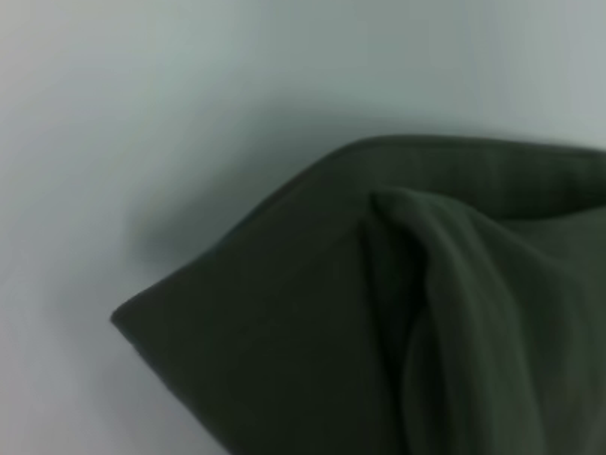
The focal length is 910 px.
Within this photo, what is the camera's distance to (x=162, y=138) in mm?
236

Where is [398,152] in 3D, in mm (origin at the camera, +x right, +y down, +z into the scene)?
(29, -23, 277)

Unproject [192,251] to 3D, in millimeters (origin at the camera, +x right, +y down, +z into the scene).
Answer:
(-29, 6, 238)

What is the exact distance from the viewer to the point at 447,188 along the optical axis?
288 mm

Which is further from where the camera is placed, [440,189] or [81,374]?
[440,189]

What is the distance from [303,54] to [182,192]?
5.8cm

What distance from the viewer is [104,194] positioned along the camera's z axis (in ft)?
0.74

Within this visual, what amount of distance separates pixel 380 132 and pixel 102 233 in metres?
0.10

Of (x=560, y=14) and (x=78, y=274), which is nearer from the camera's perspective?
(x=78, y=274)

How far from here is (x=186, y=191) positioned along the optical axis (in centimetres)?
23.9

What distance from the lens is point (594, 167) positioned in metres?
0.33

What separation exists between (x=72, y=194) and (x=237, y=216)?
4.7 cm

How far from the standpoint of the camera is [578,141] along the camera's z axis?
0.33m

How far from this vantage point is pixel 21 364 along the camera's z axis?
0.692 ft

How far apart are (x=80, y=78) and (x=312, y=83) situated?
2.81 inches

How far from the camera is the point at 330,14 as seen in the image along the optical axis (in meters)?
0.27
